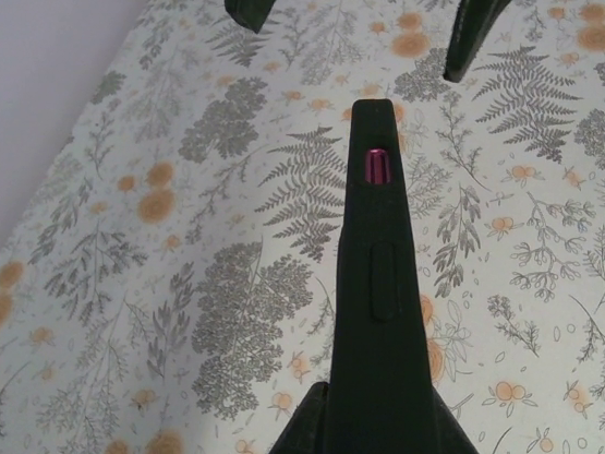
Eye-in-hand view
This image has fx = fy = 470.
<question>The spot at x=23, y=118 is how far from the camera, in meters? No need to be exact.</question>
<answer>roughly 0.56 m</answer>
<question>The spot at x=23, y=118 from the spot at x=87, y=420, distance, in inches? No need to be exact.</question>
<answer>roughly 13 in</answer>
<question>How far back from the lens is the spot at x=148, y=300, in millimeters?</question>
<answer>roughly 442 mm</answer>
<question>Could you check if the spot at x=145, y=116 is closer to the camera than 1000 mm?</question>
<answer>yep</answer>
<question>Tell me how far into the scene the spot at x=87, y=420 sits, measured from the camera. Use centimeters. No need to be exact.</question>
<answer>roughly 40 cm</answer>
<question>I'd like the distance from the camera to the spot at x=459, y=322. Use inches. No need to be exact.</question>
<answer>roughly 14 in</answer>
